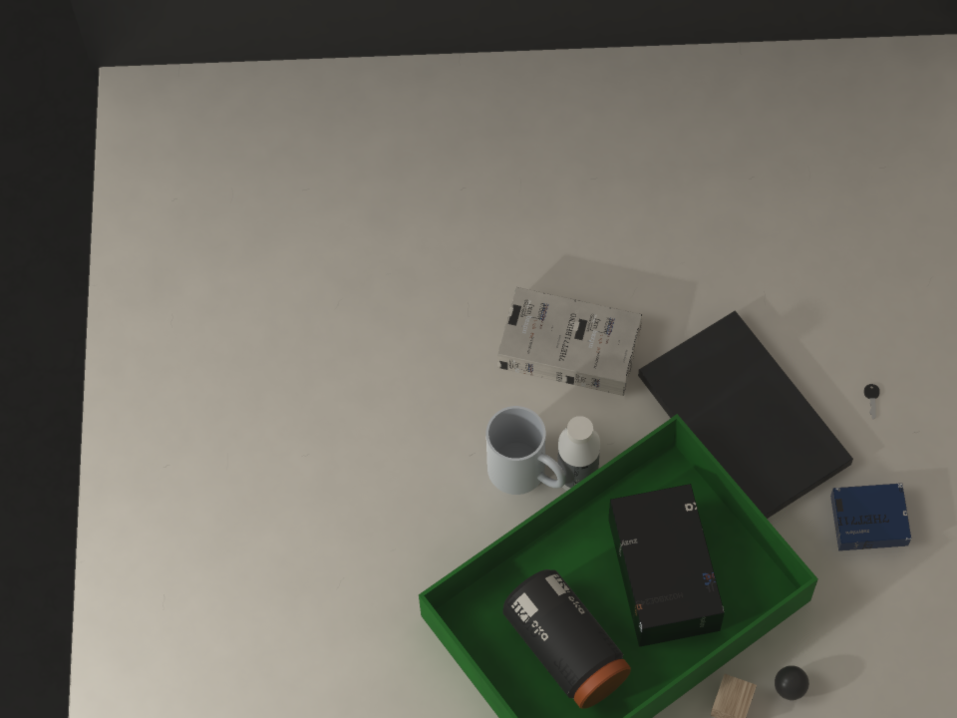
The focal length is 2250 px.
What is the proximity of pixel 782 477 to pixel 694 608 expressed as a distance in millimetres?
222

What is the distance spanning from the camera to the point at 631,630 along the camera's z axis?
8.652ft

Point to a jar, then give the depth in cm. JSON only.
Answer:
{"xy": [566, 638], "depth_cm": 255.2}

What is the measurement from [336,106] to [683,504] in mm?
736

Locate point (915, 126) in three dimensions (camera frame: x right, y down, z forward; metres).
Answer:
(0.570, -0.303, 2.930)

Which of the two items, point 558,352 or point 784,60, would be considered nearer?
point 558,352

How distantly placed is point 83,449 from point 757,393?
2.717 feet

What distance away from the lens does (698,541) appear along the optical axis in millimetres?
2613

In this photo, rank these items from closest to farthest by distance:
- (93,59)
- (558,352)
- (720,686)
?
(720,686) < (558,352) < (93,59)

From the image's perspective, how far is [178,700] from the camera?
2614 millimetres

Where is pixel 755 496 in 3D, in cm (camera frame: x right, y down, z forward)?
(33.1, 16.4, 268.9)

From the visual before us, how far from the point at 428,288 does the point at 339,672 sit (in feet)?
1.684

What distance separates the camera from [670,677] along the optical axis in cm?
261.2

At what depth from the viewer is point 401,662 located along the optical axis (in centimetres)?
262.9

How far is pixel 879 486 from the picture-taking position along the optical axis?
2.684 m

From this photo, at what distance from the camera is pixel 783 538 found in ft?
8.552

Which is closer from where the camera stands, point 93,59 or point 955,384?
point 955,384

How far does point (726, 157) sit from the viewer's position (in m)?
2.915
